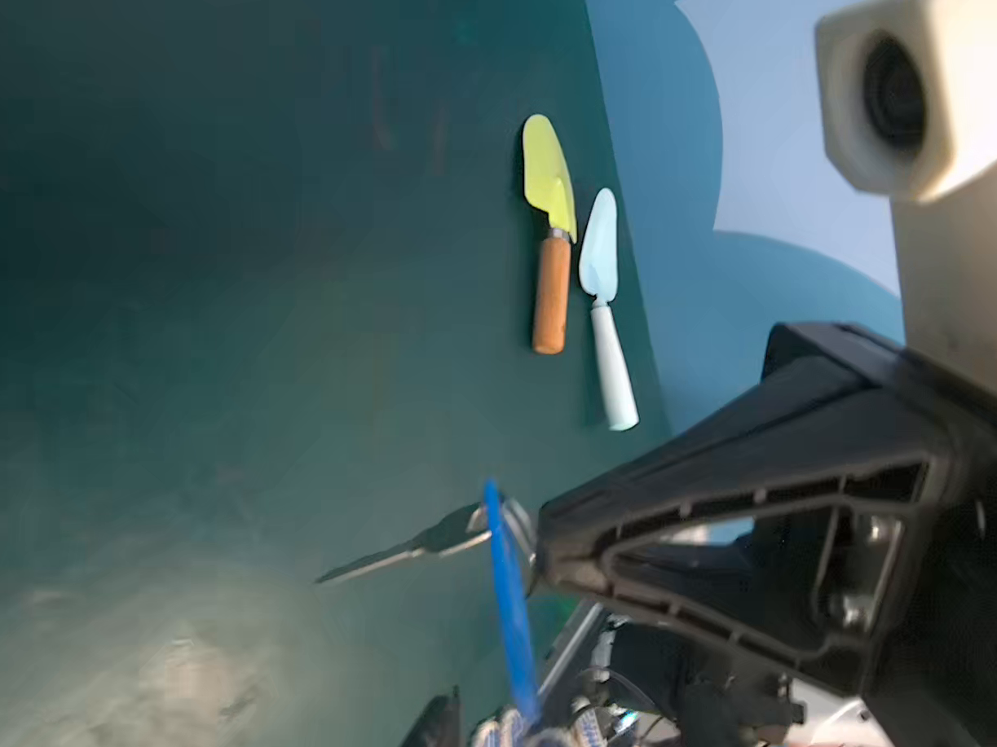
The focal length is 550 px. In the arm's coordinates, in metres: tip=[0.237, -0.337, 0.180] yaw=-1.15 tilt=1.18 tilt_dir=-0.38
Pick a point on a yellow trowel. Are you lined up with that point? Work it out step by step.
Yellow trowel: pixel (546, 180)
Going straight down, the gripper lands at: (110, 642)
Error right in the image ≈ 0.225 m
Error up in the image ≈ 0.278 m
Image right, in the arm's axes = (cos(yaw), sin(yaw)) = (cos(-1.15), sin(-1.15)) = (0.408, -0.913)
Image up, in the arm's axes = (-sin(yaw), cos(yaw)) = (0.913, 0.408)
Move = error right × image right + error up × image up = 0.225 × (0.408, -0.913) + 0.278 × (0.913, 0.408) = (0.346, -0.092) m
Target = tip + move = (0.237, -0.337) + (0.346, -0.092) = (0.583, -0.429) m
Length of the move = √(0.346² + (-0.092)²) = 0.358 m
Lined up (within 0.02 m)? 0.358 ≥ 0.02, so no
